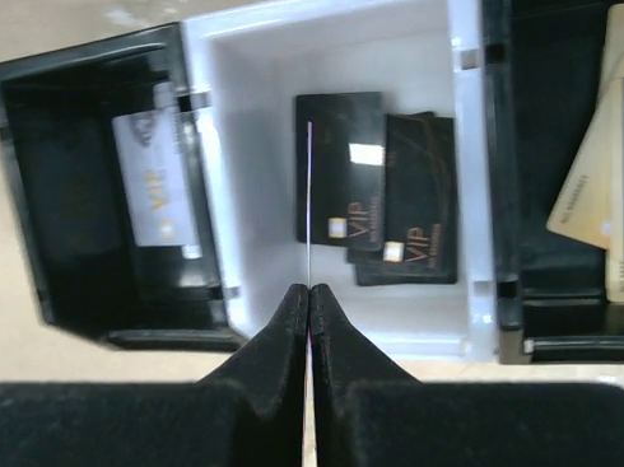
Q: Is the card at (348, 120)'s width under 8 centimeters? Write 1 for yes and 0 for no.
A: 1
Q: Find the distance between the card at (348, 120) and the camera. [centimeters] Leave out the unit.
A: 27.0
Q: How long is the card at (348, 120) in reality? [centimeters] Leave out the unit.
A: 8.4
